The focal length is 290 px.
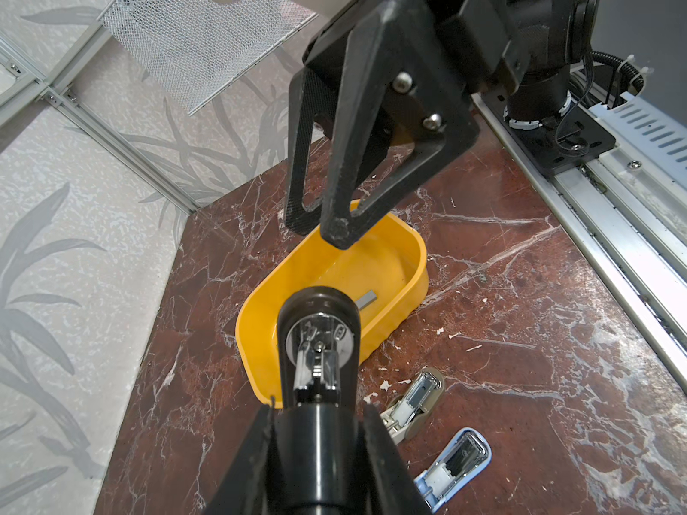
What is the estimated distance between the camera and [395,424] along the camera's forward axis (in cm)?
27.5

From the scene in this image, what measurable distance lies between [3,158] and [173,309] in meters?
0.39

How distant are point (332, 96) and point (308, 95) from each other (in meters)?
0.01

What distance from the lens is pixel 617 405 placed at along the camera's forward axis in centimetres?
24.0

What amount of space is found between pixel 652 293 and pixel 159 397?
0.64 meters

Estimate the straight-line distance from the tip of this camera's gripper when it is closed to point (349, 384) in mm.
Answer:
19

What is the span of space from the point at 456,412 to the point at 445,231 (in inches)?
7.78

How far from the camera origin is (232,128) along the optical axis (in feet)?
2.26

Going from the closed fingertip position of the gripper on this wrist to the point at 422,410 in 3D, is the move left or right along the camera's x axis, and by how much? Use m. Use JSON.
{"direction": "right", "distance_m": 0.083}

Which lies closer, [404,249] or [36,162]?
[404,249]

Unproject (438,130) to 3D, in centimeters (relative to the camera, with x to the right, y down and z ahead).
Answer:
(4.0, -5.1, 12.8)

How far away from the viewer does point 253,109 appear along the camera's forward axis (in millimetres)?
665

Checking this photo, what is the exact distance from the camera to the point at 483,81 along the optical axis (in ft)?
0.42

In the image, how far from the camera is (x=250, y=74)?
24.14 inches

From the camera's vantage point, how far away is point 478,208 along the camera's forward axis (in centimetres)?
38.1

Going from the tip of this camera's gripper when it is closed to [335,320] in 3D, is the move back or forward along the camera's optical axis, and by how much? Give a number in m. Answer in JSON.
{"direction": "forward", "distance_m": 0.020}

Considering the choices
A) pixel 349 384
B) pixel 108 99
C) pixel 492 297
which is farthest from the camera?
pixel 108 99

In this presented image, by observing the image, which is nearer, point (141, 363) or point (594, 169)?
point (594, 169)

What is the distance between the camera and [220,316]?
0.51 meters

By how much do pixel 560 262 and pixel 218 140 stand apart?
2.382 feet

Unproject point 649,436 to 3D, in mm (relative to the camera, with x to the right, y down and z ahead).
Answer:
(217, 120, 226)

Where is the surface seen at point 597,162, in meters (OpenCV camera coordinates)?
(0.279, -0.099, 0.344)

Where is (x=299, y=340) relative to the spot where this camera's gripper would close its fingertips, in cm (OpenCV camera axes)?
(-0.9, -2.1, 1.7)

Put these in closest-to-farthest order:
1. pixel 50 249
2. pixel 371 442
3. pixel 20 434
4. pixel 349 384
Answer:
pixel 371 442 < pixel 349 384 < pixel 20 434 < pixel 50 249

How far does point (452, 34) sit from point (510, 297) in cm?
26.3

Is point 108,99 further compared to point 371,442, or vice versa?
point 108,99

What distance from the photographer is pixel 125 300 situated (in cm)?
59.2
